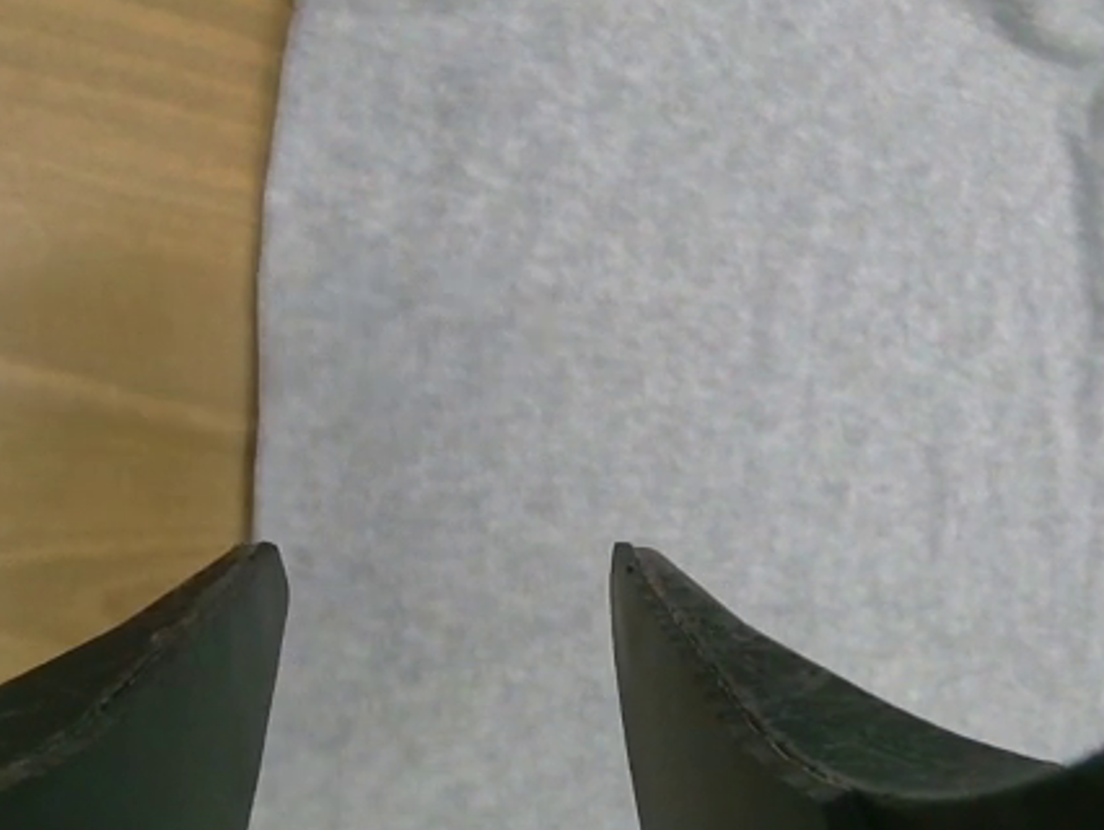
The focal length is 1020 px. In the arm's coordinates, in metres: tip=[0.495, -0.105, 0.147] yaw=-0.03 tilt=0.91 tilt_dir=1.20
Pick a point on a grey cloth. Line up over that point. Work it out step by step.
Grey cloth: pixel (794, 216)
Going straight down, the gripper lands at: (278, 497)
Error right in the picture ≈ 0.160 m
Error up in the picture ≈ 0.081 m
Picture right, in the arm's axes = (cos(yaw), sin(yaw)) = (cos(-0.03), sin(-0.03)) = (1.000, -0.030)
Picture up, in the arm's axes = (-sin(yaw), cos(yaw)) = (0.030, 1.000)
Move = error right * picture right + error up * picture up = 0.160 * (1.000, -0.030) + 0.081 * (0.030, 1.000) = (0.162, 0.076) m
Goal = tip + move = (0.495, -0.105) + (0.162, 0.076) = (0.657, -0.029) m
Length of the move = sqrt(0.162^2 + 0.076^2) = 0.179 m
Already lined up (within 0.02 m)? 0.179 >= 0.02, so no
